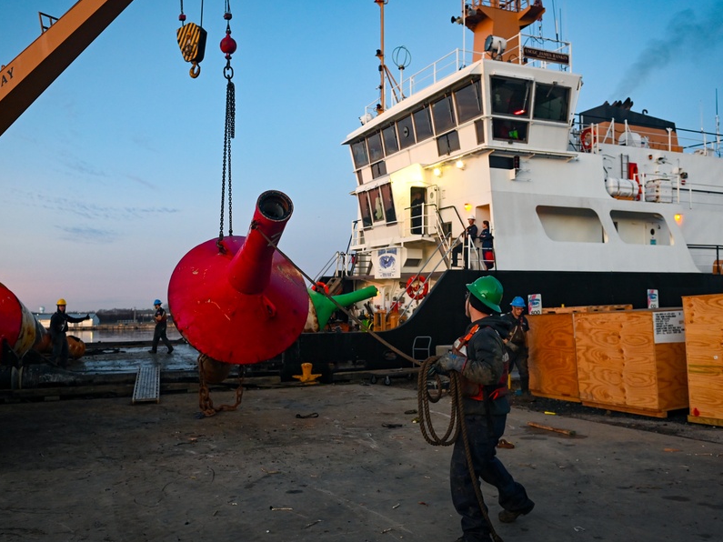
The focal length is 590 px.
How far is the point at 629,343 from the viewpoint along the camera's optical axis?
838 centimetres

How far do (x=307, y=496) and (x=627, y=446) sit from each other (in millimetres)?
3741

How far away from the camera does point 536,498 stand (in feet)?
15.8

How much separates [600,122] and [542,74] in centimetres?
614

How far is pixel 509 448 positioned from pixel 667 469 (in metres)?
1.59

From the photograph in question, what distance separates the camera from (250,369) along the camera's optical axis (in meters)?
13.3

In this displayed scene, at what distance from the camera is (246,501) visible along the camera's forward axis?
15.8 feet

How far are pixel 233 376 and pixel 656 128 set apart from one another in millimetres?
15620

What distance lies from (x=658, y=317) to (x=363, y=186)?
35.5 feet

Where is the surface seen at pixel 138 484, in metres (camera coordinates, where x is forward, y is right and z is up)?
(5.33, -2.01, -1.93)

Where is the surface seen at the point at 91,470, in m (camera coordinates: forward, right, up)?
(5.79, -2.65, -1.96)

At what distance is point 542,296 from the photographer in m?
13.8

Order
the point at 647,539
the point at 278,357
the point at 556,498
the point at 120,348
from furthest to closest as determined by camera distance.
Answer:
the point at 120,348 > the point at 278,357 > the point at 556,498 > the point at 647,539

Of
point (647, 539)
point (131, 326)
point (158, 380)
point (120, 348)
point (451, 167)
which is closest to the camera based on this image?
point (647, 539)

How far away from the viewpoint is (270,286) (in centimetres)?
672

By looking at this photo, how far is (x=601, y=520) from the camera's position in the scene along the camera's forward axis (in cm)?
423

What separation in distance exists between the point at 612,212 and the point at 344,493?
13515 mm

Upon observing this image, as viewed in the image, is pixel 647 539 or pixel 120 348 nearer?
pixel 647 539

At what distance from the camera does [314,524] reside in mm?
4274

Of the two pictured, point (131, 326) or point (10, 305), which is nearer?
point (10, 305)

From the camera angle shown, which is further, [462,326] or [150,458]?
[462,326]

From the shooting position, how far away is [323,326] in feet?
46.3

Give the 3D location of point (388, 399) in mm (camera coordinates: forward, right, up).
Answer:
(10293, 476, -2246)
